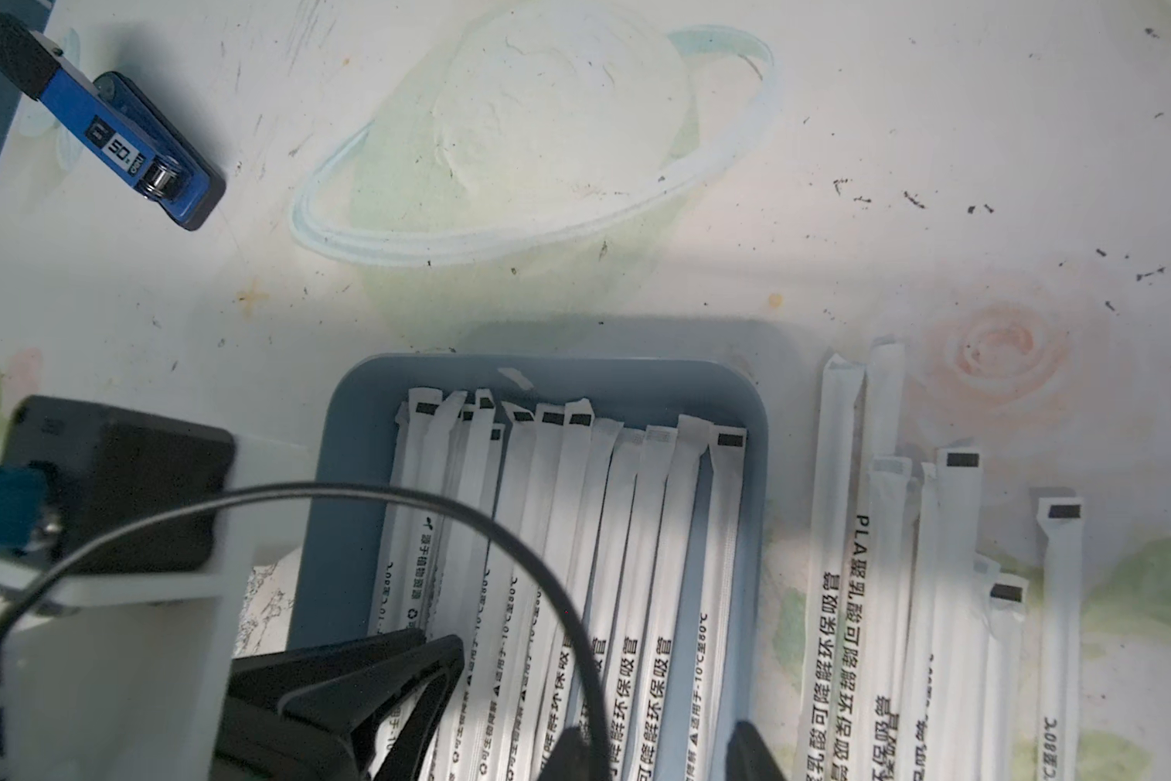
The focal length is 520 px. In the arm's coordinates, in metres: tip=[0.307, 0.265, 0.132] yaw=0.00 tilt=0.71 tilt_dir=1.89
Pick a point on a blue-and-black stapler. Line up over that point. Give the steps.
Blue-and-black stapler: at (112, 131)
Going straight down, the gripper lands at: (717, 644)
Offset right in the picture ≈ -0.336 m
Offset up in the picture ≈ 0.251 m
Picture right, in the arm's axes = (cos(yaw), sin(yaw)) = (cos(0.00), sin(0.00)) = (1.000, 0.000)
Picture up, in the arm's axes = (-sin(yaw), cos(yaw)) = (0.000, 1.000)
Move = offset right * picture right + offset up * picture up = -0.336 * (1.000, 0.000) + 0.251 * (0.000, 1.000) = (-0.336, 0.251) m
Goal = tip + move = (0.307, 0.265) + (-0.336, 0.251) = (-0.029, 0.516) m
Length of the move = sqrt((-0.336)^2 + 0.251^2) = 0.419 m
Lined up already (within 0.02 m)? 0.419 >= 0.02, so no
